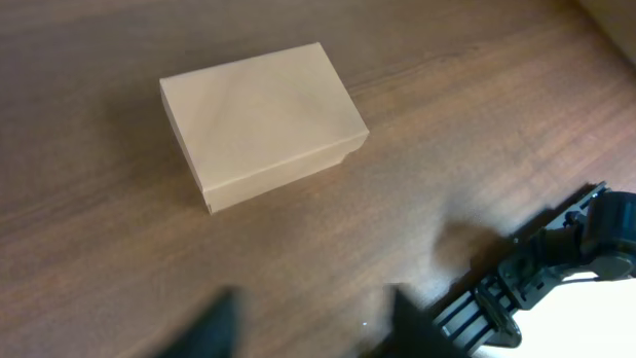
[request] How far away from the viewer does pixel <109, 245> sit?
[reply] 375 mm
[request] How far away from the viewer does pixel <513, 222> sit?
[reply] 518 mm
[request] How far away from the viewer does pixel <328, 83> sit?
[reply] 398 mm
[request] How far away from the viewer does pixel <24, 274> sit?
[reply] 346 mm
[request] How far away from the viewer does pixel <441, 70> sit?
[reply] 596 mm
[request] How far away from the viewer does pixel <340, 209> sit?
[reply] 456 mm
